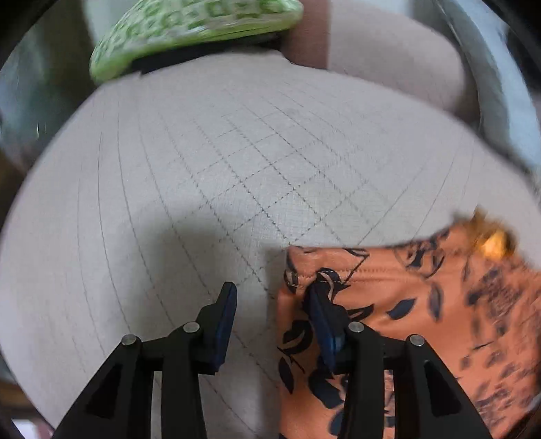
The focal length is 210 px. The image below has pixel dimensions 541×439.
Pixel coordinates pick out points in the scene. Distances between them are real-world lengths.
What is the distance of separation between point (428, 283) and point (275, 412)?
0.116 m

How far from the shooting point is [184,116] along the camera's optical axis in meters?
0.168

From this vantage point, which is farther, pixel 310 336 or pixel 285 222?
pixel 285 222

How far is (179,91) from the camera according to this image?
19.2 centimetres

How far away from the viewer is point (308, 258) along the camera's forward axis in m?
0.103

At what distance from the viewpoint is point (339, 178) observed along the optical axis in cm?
14.2

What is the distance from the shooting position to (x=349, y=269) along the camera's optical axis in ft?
0.337

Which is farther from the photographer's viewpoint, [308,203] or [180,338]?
[308,203]

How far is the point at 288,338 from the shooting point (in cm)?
8.9

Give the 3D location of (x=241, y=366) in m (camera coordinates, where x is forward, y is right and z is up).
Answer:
(0.083, -0.014, -0.070)

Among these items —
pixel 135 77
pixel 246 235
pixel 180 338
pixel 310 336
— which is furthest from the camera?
pixel 135 77

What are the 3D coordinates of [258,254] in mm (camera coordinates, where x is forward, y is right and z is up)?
(112, -6, -19)

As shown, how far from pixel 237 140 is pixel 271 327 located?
13.1 cm

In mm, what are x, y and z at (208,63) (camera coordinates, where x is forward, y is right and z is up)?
(233, -87, 225)

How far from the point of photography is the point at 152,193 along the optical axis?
0.127 m

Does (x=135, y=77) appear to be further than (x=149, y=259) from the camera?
Yes

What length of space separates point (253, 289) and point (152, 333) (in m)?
0.061

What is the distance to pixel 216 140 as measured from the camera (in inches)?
6.01

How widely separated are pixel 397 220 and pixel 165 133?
0.642 ft

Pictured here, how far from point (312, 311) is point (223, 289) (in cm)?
4.3

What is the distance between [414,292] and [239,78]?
266 millimetres

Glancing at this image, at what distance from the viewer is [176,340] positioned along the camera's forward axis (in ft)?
0.208

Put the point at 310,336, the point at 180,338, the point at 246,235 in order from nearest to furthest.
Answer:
the point at 180,338, the point at 310,336, the point at 246,235
